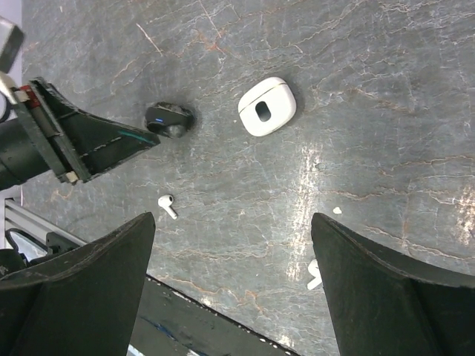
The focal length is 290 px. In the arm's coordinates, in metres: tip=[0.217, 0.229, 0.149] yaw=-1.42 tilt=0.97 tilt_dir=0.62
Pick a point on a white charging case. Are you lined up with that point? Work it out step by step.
White charging case: pixel (266, 107)
Where the gripper would land if lowered vertically: (317, 196)
Gap right in the image ≈ -0.037 m
Gap up in the image ≈ 0.080 m
Image right, in the arm's axes = (cos(yaw), sin(yaw)) = (cos(-1.42), sin(-1.42)) = (0.150, -0.989)
Image up, in the arm's axes = (-sin(yaw), cos(yaw)) = (0.989, 0.150)
Move = gap right * image right + gap up * image up = -0.037 * (0.150, -0.989) + 0.080 * (0.989, 0.150) = (0.074, 0.049) m
Target = tip + move = (0.217, 0.229) + (0.074, 0.049) = (0.291, 0.278) m
Distance to move = sqrt(0.074^2 + 0.049^2) = 0.089 m
Lined up (within 0.02 m)? 0.089 >= 0.02, so no
